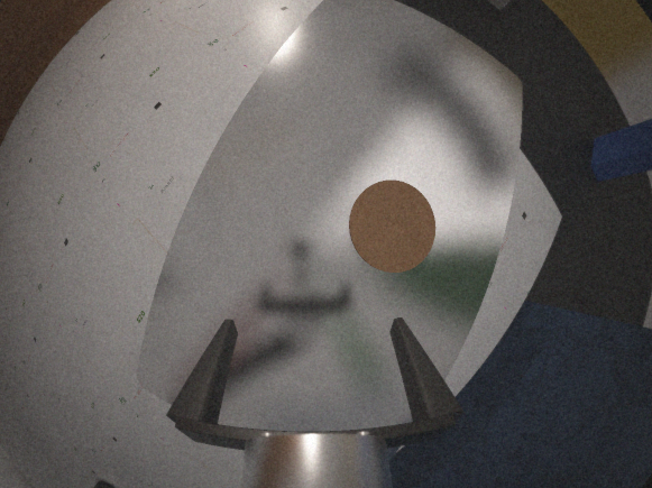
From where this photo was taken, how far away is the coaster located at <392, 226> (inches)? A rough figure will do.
Seen from the camera, the coaster located at <392, 226> lies at a depth of 9 inches.
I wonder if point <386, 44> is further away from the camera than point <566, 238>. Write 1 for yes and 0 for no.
0
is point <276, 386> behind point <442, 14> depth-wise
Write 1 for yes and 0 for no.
0
